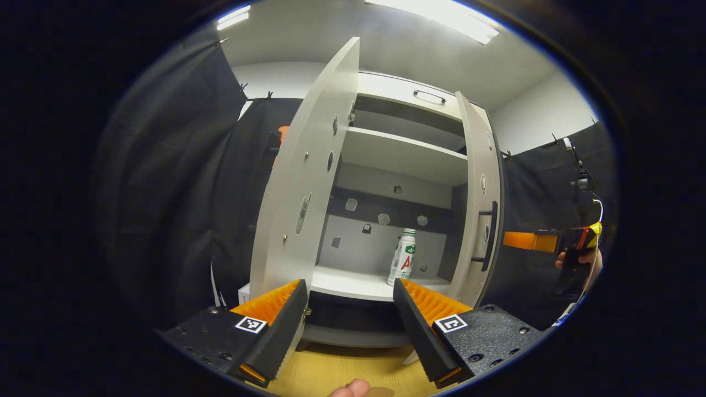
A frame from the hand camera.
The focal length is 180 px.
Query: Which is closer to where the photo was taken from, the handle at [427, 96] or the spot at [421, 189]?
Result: The handle at [427, 96].
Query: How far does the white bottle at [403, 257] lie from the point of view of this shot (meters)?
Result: About 0.479m.
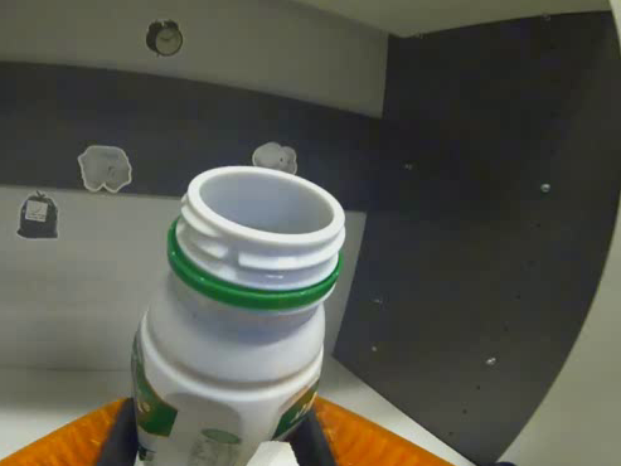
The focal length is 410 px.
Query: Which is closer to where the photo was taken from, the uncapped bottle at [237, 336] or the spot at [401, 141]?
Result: The uncapped bottle at [237, 336].
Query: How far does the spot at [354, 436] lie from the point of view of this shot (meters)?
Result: About 0.114m.
